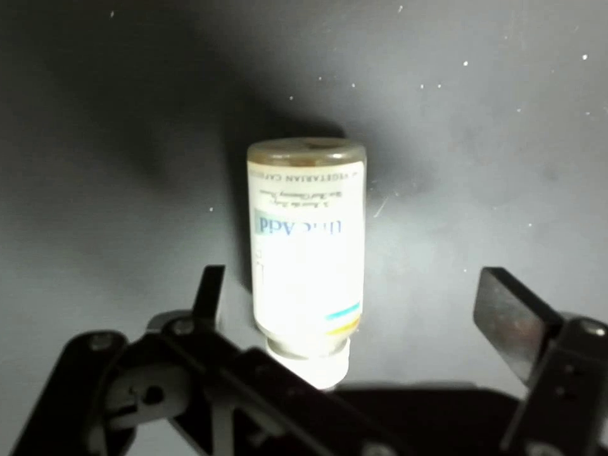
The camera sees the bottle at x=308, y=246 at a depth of 18.3 centimeters.
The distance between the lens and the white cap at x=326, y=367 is 21.0 centimeters.
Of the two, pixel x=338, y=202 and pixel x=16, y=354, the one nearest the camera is pixel x=338, y=202.
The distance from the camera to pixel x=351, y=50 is 21.3 centimeters.
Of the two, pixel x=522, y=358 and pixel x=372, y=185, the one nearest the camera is pixel x=522, y=358.
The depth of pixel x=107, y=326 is 23.6 centimeters.
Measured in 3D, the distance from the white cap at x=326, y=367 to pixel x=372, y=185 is 9.1 centimeters.
